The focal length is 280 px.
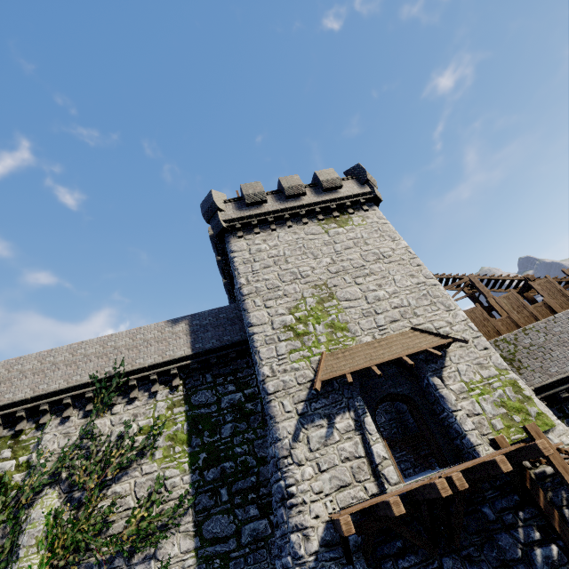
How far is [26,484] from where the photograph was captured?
11.5 m

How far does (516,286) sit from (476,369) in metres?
9.83

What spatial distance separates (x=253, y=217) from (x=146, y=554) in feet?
51.7

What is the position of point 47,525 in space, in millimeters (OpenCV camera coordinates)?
(-8823, 8988, 10594)

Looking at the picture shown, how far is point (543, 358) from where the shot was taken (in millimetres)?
13227

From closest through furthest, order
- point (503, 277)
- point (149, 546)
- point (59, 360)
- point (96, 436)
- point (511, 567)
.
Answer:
point (511, 567) → point (149, 546) → point (96, 436) → point (59, 360) → point (503, 277)

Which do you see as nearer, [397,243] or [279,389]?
[279,389]

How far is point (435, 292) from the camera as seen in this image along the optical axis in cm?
1380

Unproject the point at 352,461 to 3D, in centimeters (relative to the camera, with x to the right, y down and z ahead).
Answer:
(227, 593, 952)

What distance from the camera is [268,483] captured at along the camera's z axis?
11.7 meters

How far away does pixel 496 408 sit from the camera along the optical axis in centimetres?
1045

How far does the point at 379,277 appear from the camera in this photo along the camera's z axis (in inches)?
570

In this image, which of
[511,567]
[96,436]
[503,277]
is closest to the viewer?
[511,567]

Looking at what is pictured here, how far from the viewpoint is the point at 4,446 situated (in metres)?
12.7

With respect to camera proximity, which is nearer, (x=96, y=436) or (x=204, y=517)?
(x=204, y=517)

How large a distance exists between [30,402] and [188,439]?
793 centimetres

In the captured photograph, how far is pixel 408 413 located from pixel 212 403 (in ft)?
37.4

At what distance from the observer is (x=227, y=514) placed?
11070 mm

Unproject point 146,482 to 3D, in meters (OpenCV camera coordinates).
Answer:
(-5.72, 8.19, 11.77)

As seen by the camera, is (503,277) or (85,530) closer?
(85,530)

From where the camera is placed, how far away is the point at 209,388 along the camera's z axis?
14.1m

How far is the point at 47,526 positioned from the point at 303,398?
1062cm

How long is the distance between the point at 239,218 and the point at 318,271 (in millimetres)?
5927
